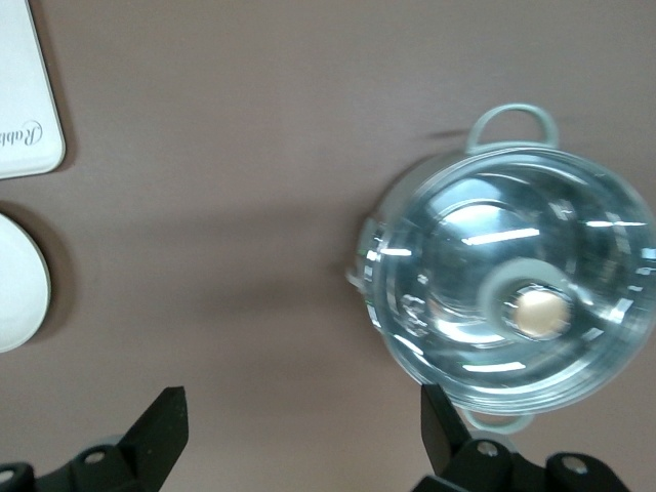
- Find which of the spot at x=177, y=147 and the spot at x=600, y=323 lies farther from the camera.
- the spot at x=177, y=147
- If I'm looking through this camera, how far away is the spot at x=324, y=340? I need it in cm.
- approx. 50.1 centimetres
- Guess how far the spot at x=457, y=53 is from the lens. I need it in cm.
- approx. 41.6 centimetres
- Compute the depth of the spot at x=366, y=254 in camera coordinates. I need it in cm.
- approx. 38.8 centimetres
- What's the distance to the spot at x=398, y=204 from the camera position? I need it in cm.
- approx. 38.2 centimetres
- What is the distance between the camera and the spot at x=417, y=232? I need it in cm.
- approx. 41.5 centimetres
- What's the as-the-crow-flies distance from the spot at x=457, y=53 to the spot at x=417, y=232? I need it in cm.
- approx. 19.4 centimetres
